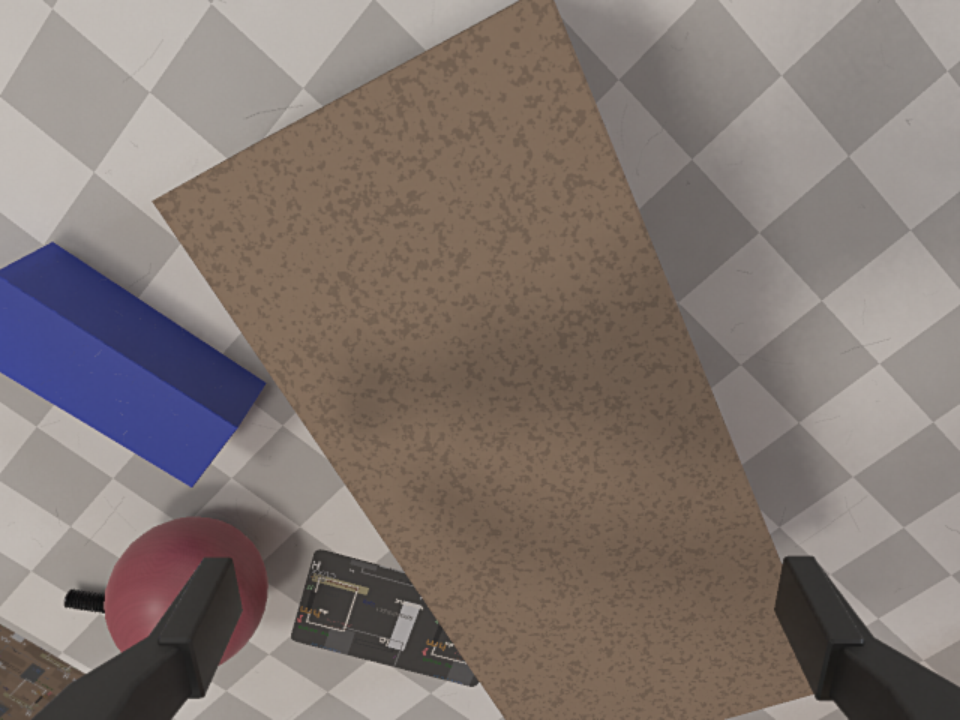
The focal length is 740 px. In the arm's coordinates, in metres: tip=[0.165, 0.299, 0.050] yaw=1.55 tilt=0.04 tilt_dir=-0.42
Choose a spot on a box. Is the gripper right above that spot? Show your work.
Box: at (504, 378)
Spot straight below the gripper: (506, 434)
Error right in the image: about 0.000 m
Error up in the image: about 0.016 m
Image right, in the arm's axes = (cos(yaw), sin(yaw)) = (cos(1.55), sin(1.55)) = (0.021, 1.000)
Image up, in the arm's axes = (-sin(yaw), cos(yaw)) = (-1.000, 0.021)
Move = error right * image right + error up * image up = 0.000 * (0.021, 1.000) + 0.016 * (-1.000, 0.021) = (-0.016, 0.000) m
New position = tip + move = (0.165, 0.299) + (-0.016, 0.000) = (0.149, 0.299) m
Distance to move = sqrt((-0.016)^2 + 0.000^2) = 0.016 m
Lined up (within 0.02 m)? 0.016 < 0.02, so yes
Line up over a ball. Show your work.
Ball: at (167, 572)
Spot straight below the gripper: (506, 434)
Error right in the image: about -0.116 m
Error up in the image: about -0.074 m
Image right, in the arm's axes = (cos(yaw), sin(yaw)) = (cos(1.55), sin(1.55)) = (0.021, 1.000)
Image up, in the arm's axes = (-sin(yaw), cos(yaw)) = (-1.000, 0.021)
Move = error right * image right + error up * image up = -0.116 * (0.021, 1.000) + (-0.074) * (-1.000, 0.021) = (0.072, -0.118) m
New position = tip + move = (0.165, 0.299) + (0.072, -0.118) = (0.237, 0.181) m
Distance to move = sqrt(0.072^2 + (-0.118)^2) = 0.138 m
Lined up before the move (within 0.02 m)? 0.138 >= 0.02, so no
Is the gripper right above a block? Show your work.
Block: at (119, 363)
Spot straight below the gripper: (506, 434)
Error right in the image: about -0.121 m
Error up in the image: about -0.001 m
Image right, in the arm's axes = (cos(yaw), sin(yaw)) = (cos(1.55), sin(1.55)) = (0.021, 1.000)
Image up, in the arm's axes = (-sin(yaw), cos(yaw)) = (-1.000, 0.021)
Move = error right * image right + error up * image up = -0.121 * (0.021, 1.000) + (-0.001) * (-1.000, 0.021) = (-0.002, -0.121) m
New position = tip + move = (0.165, 0.299) + (-0.002, -0.121) = (0.163, 0.178) m
Distance to move = sqrt((-0.002)^2 + (-0.121)^2) = 0.121 m
Lined up (within 0.02 m)? 0.121 >= 0.02, so no
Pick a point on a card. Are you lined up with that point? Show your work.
Card: at (374, 618)
Spot straight below the gripper: (506, 434)
Error right in the image: about -0.058 m
Error up in the image: about -0.138 m
Image right, in the arm's axes = (cos(yaw), sin(yaw)) = (cos(1.55), sin(1.55)) = (0.021, 1.000)
Image up, in the arm's axes = (-sin(yaw), cos(yaw)) = (-1.000, 0.021)
Move = error right * image right + error up * image up = -0.058 * (0.021, 1.000) + (-0.138) * (-1.000, 0.021) = (0.137, -0.061) m
New position = tip + move = (0.165, 0.299) + (0.137, -0.061) = (0.302, 0.238) m
Distance to move = sqrt(0.137^2 + (-0.061)^2) = 0.150 m
Lined up (within 0.02 m)? 0.150 >= 0.02, so no
